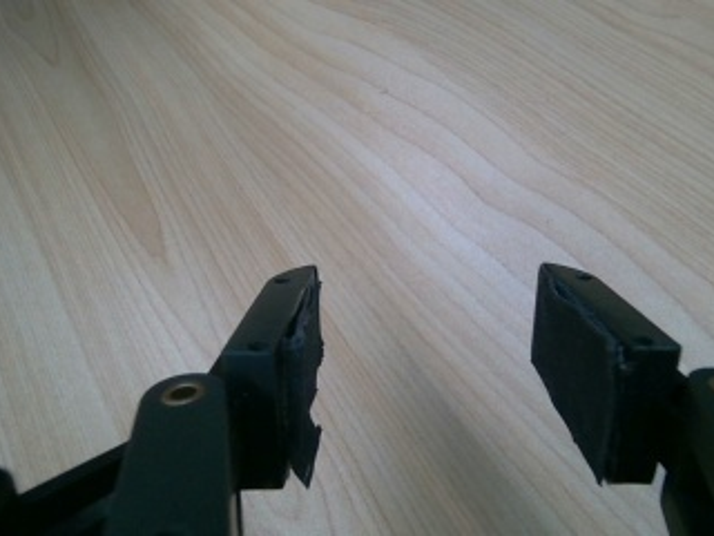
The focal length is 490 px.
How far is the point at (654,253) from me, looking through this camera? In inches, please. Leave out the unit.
6.1
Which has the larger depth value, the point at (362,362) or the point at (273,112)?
point at (273,112)
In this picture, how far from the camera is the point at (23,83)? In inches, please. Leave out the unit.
9.9
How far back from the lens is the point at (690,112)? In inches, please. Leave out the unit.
7.0
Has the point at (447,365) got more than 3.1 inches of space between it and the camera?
yes
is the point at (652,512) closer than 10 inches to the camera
yes
